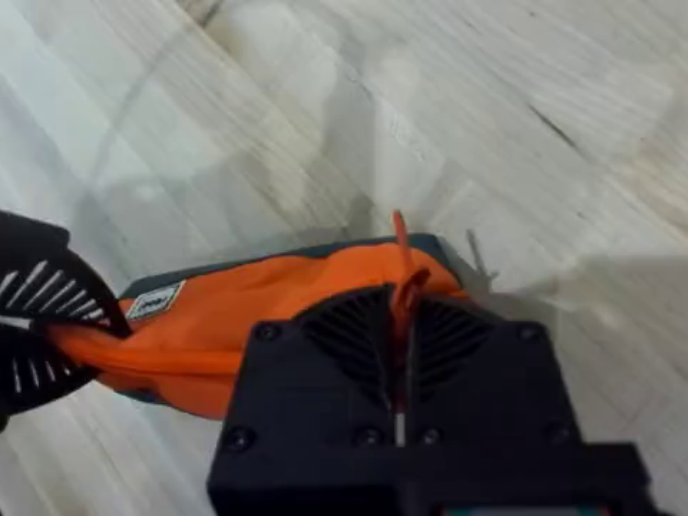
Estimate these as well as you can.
### Assess if the point at (x=404, y=22) is at a larger distance from the camera than the point at (x=197, y=367).
yep

### Find the depth of the point at (x=80, y=288).
about 0.246 m

### Distance between the point at (x=30, y=228) and the point at (x=197, y=367) please
about 0.087 m

### For the log: distance between the point at (x=80, y=288) and the point at (x=404, y=22)?
about 0.208 m

### Tell me how far into the scene the point at (x=30, y=228) sits, measured from the camera.
about 0.225 m

### I want to know how far the point at (x=528, y=136) is from the point at (x=506, y=131).
about 0.011 m

